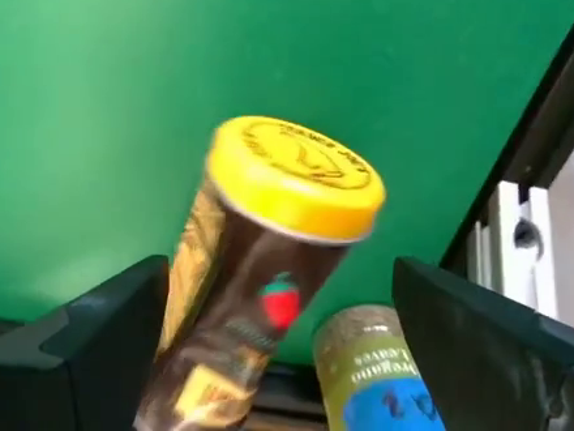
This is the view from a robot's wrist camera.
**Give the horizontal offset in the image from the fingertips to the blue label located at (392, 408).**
Right by 4.0cm.

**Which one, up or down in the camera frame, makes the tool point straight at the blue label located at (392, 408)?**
Down.

